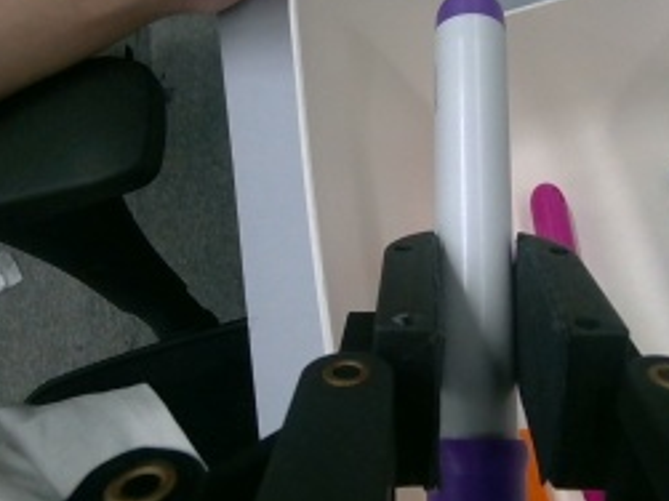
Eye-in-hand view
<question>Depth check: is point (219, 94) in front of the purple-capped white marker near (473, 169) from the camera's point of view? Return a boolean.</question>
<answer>False</answer>
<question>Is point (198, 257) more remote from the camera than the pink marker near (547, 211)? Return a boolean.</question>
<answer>True</answer>
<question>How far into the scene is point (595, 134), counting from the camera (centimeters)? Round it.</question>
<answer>26 cm.</answer>
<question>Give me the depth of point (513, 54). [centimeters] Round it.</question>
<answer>22 cm.</answer>
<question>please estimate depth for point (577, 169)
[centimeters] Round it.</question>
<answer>26 cm.</answer>
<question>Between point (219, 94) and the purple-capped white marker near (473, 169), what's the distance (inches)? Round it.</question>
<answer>49 in.</answer>
